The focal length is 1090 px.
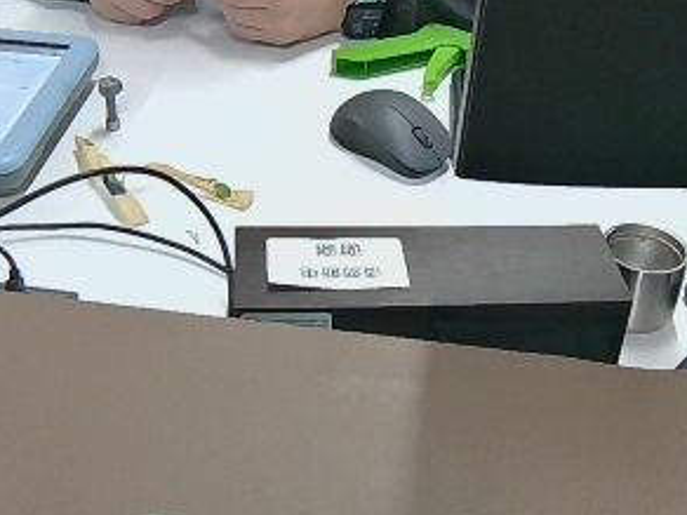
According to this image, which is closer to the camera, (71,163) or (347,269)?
(347,269)

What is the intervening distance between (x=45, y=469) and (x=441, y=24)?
68.1 cm

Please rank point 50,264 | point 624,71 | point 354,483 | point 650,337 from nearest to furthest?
1. point 354,483
2. point 624,71
3. point 650,337
4. point 50,264

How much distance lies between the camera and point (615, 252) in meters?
0.70

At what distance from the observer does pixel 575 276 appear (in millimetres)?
631

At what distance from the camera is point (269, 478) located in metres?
0.45

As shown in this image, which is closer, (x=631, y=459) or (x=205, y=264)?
(x=631, y=459)

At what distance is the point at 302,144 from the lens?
87.0 cm

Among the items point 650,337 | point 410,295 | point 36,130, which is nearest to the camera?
point 410,295

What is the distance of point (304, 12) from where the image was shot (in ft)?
3.28

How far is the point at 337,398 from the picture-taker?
19.18 inches

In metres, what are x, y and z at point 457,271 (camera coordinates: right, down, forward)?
(0.066, 0.008, 0.628)

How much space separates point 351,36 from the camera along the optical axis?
1034 mm

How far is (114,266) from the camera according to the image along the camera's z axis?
28.87 inches

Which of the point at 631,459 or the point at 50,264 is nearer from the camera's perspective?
the point at 631,459

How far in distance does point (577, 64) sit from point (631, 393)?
0.547 feet

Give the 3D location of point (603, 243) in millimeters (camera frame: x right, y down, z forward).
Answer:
(160, -9, 659)

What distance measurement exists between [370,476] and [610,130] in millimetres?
233

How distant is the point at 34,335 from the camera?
20.36 inches

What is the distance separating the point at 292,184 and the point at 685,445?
42.5 cm

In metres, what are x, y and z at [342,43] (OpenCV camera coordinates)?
(0.000, -0.199, 1.025)

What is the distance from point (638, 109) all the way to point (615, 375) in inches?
5.69

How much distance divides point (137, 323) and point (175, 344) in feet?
0.08
